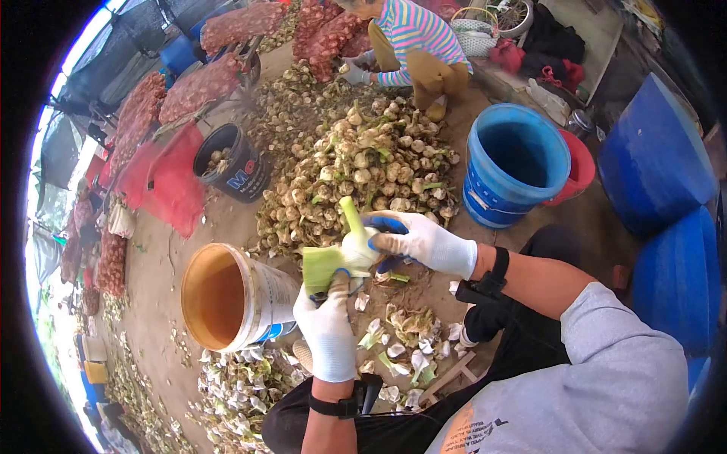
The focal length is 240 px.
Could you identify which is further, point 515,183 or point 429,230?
point 515,183

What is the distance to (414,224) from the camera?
12.43 inches

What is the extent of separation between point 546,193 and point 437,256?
466 millimetres

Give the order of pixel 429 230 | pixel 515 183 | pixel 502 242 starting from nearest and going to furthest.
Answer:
pixel 429 230 < pixel 515 183 < pixel 502 242

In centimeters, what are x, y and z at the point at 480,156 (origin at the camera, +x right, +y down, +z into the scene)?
(25.9, -19.8, 54.8)

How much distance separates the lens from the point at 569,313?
24.1 centimetres

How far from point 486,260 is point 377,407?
0.756 meters

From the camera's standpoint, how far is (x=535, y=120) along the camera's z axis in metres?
0.575

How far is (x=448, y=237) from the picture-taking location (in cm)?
30.5

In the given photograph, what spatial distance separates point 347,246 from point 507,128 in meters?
0.618

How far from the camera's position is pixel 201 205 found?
1058 mm

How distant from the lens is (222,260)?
23.36 inches

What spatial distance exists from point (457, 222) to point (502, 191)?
327mm

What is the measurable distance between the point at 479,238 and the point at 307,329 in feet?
2.424

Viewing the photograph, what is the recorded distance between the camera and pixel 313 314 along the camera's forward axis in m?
0.274

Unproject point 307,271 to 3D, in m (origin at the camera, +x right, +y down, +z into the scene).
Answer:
(-0.092, 0.049, 0.284)

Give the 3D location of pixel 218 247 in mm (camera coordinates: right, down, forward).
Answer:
(-475, 43, 567)

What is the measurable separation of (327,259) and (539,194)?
561mm

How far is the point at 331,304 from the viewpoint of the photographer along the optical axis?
10.83 inches

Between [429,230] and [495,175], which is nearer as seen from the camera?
[429,230]

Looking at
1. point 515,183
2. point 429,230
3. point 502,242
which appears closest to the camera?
point 429,230

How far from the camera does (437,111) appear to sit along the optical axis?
1033mm
